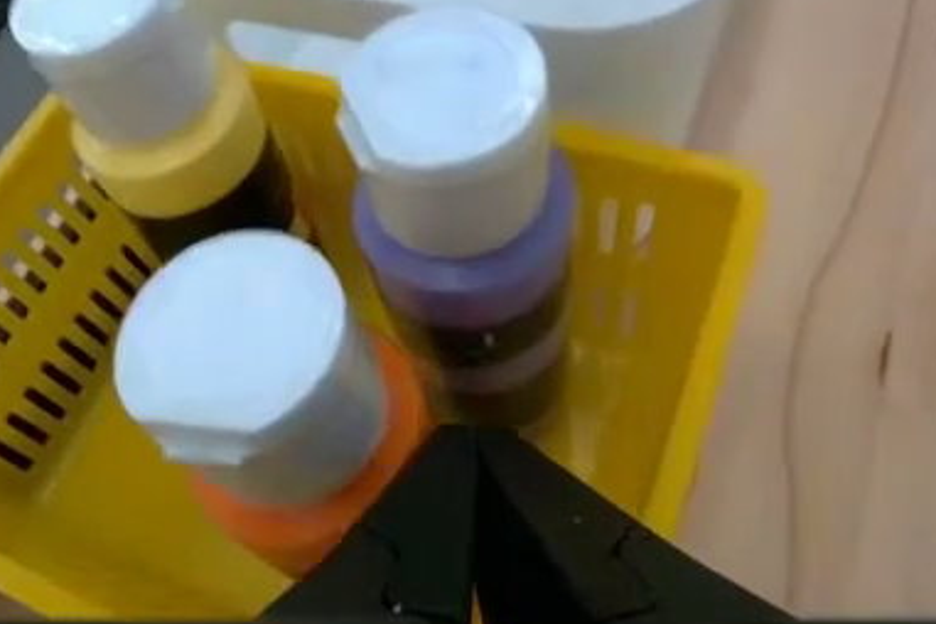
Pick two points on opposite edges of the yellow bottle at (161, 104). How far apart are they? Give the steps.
Real span ≈ 3.3 cm
Edges: (76, 151), (240, 62)
Span in the image = √((240 − 76)² + (151 − 62)²) = 187 px
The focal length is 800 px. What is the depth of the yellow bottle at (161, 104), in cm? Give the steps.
Depth = focal length × real span / span in the image = 800 × 3.3 / 187 = 14.1 cm
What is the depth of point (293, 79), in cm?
16.5
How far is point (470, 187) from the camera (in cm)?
9.7
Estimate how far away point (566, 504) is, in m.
0.079
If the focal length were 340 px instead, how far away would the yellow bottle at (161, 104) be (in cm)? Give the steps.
Depth = focal length × real span / span in the image = 340 × 3.3 / 187 = 6.0 cm
